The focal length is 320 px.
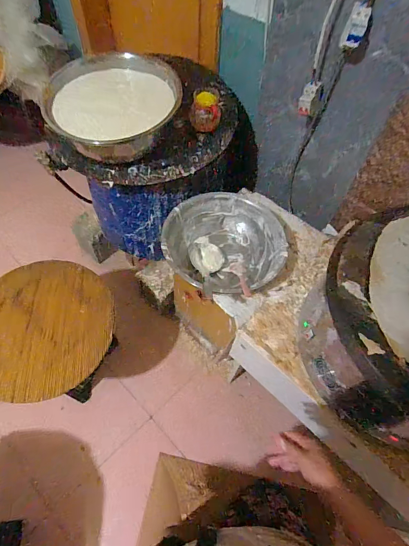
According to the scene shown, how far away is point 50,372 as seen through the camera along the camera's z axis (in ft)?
3.12

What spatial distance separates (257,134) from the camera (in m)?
1.29

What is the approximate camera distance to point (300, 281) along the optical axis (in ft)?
3.39

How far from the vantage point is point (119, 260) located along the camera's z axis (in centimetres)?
167.1

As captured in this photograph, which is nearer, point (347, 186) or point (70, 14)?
point (347, 186)

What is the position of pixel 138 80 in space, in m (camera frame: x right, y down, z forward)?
(-0.200, -0.572, 1.000)

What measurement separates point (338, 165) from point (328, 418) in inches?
32.23

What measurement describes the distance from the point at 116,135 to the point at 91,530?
1.40m

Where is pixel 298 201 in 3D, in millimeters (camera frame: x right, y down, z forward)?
(374, -277, 1322)

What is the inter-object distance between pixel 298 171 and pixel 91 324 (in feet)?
3.13

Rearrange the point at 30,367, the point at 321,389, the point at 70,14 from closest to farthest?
the point at 321,389
the point at 30,367
the point at 70,14

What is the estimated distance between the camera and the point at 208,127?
1.00 metres

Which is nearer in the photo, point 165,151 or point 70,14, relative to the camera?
point 165,151

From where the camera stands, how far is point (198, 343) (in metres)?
1.48

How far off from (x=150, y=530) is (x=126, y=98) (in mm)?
1488

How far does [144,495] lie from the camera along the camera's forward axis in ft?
3.73

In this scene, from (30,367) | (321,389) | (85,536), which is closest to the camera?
(321,389)

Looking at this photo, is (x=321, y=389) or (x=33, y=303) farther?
(x=33, y=303)

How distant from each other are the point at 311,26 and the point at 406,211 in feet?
1.96

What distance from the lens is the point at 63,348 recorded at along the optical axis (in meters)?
1.00

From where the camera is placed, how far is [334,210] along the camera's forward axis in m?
1.22

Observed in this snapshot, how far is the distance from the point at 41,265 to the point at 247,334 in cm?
78.6

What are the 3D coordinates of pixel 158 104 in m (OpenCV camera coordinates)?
(-0.147, -0.522, 1.039)
